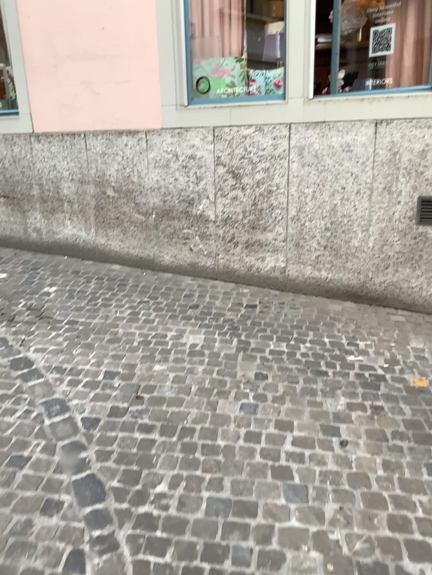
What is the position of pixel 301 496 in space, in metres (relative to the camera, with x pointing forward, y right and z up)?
(1.88, 0.34, -0.85)

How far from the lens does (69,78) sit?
4250mm

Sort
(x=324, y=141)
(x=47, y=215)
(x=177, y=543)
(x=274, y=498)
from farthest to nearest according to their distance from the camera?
1. (x=47, y=215)
2. (x=324, y=141)
3. (x=274, y=498)
4. (x=177, y=543)

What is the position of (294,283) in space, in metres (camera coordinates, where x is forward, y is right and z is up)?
(3.96, 0.66, -0.02)

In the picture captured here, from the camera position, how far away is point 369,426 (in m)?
2.27

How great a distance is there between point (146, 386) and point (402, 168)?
2357 millimetres

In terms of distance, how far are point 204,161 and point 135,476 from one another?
2.69 m

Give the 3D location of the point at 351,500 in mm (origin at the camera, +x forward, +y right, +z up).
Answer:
(1853, 526, -851)

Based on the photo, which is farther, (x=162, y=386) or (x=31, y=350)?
(x=31, y=350)

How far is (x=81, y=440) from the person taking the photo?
86.5 inches

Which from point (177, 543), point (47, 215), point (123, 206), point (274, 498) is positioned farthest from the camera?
point (47, 215)

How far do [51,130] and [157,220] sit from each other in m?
1.32

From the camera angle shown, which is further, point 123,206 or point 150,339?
point 123,206

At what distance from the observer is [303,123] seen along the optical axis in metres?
3.62

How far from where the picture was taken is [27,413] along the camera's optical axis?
237cm

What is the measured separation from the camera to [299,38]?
136 inches

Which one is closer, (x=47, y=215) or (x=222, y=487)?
(x=222, y=487)

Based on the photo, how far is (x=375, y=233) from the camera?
11.9ft

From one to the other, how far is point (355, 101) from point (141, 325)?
7.26 ft

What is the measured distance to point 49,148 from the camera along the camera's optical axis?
4.49 metres

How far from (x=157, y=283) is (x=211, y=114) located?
1.46m

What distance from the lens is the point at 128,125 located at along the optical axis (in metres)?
4.15

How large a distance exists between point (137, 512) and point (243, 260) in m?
2.54
